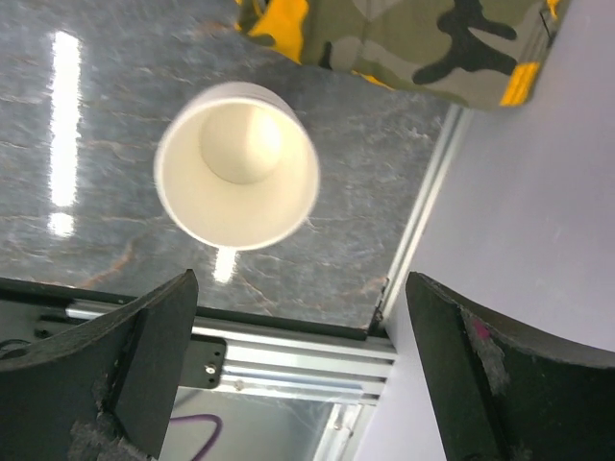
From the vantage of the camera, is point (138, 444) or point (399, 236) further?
point (399, 236)

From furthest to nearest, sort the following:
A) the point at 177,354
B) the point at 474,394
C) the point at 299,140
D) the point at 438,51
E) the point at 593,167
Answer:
the point at 438,51, the point at 593,167, the point at 299,140, the point at 177,354, the point at 474,394

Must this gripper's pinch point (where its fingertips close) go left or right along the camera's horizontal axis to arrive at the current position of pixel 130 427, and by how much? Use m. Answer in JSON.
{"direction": "left", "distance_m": 0.043}

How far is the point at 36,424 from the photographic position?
62 millimetres

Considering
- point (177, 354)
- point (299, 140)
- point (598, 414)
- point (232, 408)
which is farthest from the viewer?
point (232, 408)

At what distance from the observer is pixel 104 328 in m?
0.09

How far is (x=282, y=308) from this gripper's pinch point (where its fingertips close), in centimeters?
29.0

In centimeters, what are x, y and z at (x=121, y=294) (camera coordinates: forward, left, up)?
(39.6, 19.5, -6.7)

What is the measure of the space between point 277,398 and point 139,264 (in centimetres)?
24.1

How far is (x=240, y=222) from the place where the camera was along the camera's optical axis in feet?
0.81

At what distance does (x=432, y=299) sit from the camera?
0.12 metres

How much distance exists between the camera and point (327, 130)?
0.36 m

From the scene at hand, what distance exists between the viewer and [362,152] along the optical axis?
0.37 meters

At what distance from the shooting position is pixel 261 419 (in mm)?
488

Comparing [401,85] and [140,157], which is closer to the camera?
[401,85]

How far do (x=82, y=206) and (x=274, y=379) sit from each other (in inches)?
11.51

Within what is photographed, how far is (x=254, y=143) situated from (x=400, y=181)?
0.17 m

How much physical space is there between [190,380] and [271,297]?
0.469 ft

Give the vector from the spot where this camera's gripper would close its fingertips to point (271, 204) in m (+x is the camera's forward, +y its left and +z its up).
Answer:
(0.108, 0.021, 0.039)

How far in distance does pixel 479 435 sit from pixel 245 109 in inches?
9.68

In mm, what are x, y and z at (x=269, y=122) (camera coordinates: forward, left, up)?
(280, 27, 81)

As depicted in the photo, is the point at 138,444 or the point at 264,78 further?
the point at 264,78

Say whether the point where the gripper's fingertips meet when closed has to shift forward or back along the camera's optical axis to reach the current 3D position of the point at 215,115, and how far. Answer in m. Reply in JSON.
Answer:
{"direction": "forward", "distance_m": 0.124}

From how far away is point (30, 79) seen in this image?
31.0cm

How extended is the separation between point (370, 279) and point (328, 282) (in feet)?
0.16

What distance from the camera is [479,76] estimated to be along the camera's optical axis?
32.1 cm

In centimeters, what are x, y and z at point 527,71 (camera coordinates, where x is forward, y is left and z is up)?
(32.9, -19.6, 14.1)
